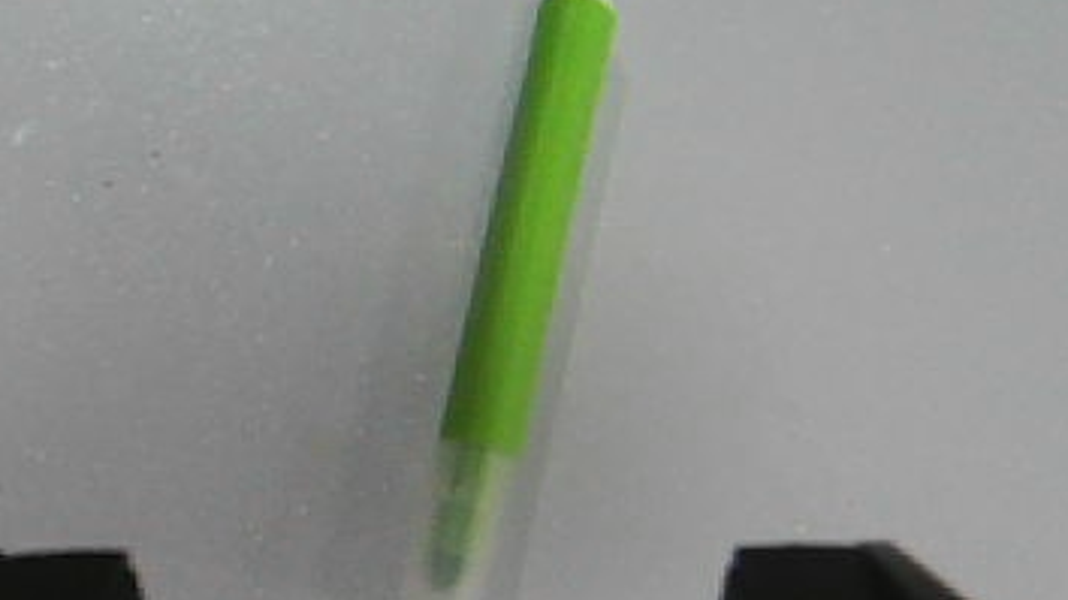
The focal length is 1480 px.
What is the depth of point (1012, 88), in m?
0.306
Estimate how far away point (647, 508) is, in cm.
28.3
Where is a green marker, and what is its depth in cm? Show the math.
Pixel: (505, 342)
Edge pixels: (473, 292), (550, 309)
Size in pixels = sqrt((550 - 473)^2 + (309 - 292)^2) = 79 px
Actual size ≈ 1.5 cm
Distance from the camera = focal length * actual size / size in pixels = 1480 * 1.5 / 79 = 28.1 cm
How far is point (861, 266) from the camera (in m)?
0.296
